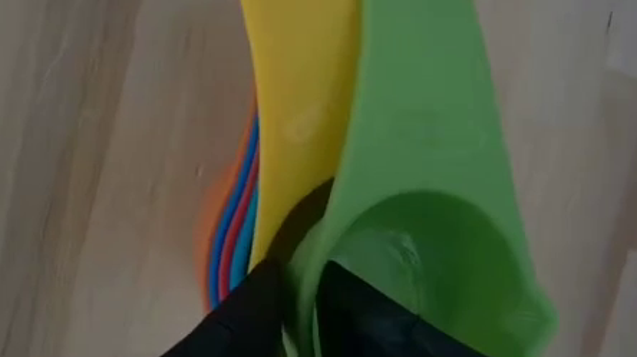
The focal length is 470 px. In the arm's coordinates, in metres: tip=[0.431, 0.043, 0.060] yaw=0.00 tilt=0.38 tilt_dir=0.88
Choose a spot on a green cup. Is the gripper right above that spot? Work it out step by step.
Green cup: pixel (433, 188)
Spot straight below the gripper: (252, 249)
Offset right in the picture ≈ 0.023 m
Offset up in the picture ≈ 0.023 m
Picture right, in the arm's axes = (cos(yaw), sin(yaw)) = (cos(0.00), sin(0.00)) = (1.000, 0.000)
Picture up, in the arm's axes = (-sin(yaw), cos(yaw)) = (0.000, 1.000)
Move = offset right × picture right + offset up × picture up = 0.023 × (1.000, 0.000) + 0.023 × (0.000, 1.000) = (0.023, 0.023) m
Goal = tip + move = (0.431, 0.043) + (0.023, 0.023) = (0.454, 0.066) m
Length of the move = √(0.023² + 0.023²) = 0.033 m
Lined up (within 0.02 m)? 0.033 ≥ 0.02, so no
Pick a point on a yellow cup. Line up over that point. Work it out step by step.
Yellow cup: pixel (299, 72)
Spot straight below the gripper: (252, 249)
Offset right in the picture ≈ -0.005 m (measured in the arm's xy plane; from this camera angle, the point appears right of the landing spot)
Offset up in the picture ≈ 0.047 m
Picture right, in the arm's axes = (cos(yaw), sin(yaw)) = (cos(0.00), sin(0.00)) = (1.000, 0.000)
Picture up, in the arm's axes = (-sin(yaw), cos(yaw)) = (0.000, 1.000)
Move = offset right × picture right + offset up × picture up = -0.005 × (1.000, 0.000) + 0.047 × (0.000, 1.000) = (-0.005, 0.047) m
Goal = tip + move = (0.431, 0.043) + (-0.005, 0.047) = (0.426, 0.090) m
Length of the move = √((-0.005)² + 0.047²) = 0.047 m
Lined up to begin with (within 0.02 m)? 0.047 ≥ 0.02, so no
